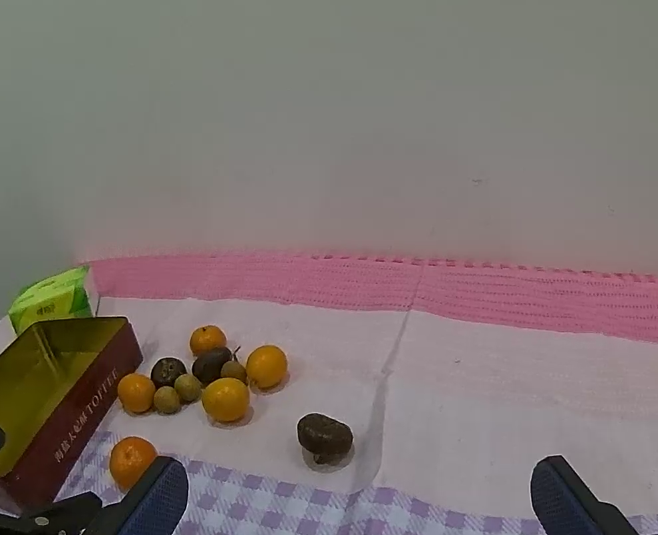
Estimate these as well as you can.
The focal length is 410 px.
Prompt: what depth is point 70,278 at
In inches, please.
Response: About 19.9 inches from the camera.

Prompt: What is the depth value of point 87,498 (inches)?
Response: Estimated at 6.1 inches.

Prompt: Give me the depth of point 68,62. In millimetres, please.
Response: That's 597 millimetres.

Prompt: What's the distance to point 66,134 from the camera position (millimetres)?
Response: I'd estimate 662 millimetres.

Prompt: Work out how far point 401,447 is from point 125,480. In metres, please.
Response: That's roughly 0.204 metres.

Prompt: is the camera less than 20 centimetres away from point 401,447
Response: no

